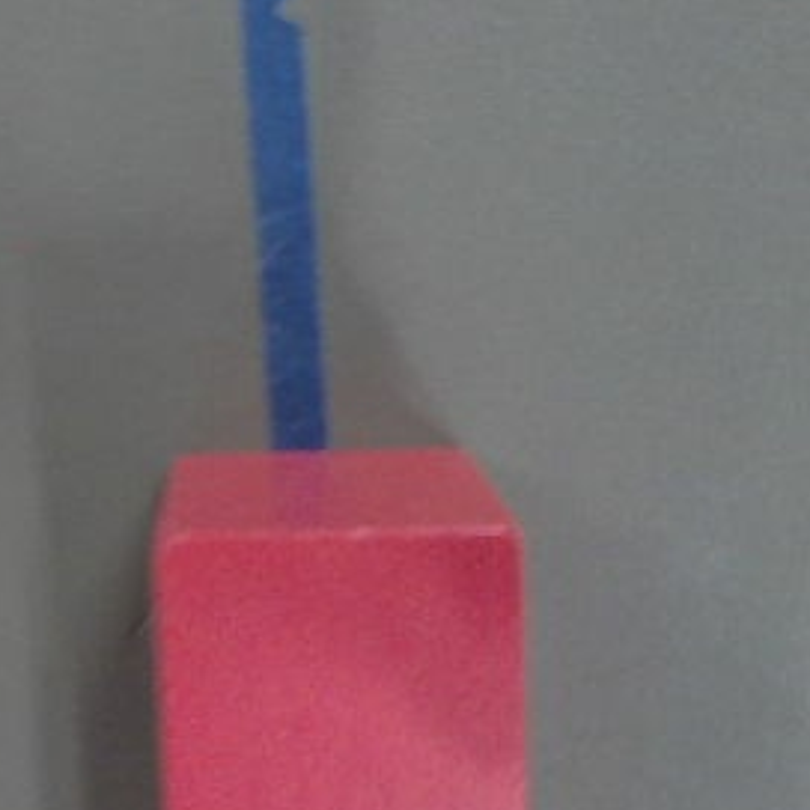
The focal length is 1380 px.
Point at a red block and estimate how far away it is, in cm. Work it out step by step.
Pixel: (340, 585)
Opposite edges: (158, 692), (521, 686)
Apparent size = √((521 - 158)² + (692 - 686)²) = 363 px
Physical size ≈ 4.8 cm
Depth = focal length × physical size / apparent size = 1380 × 4.8 / 363 = 18.2 cm
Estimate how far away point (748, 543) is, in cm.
23.3
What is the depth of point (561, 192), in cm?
23.0
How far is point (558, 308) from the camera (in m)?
0.231
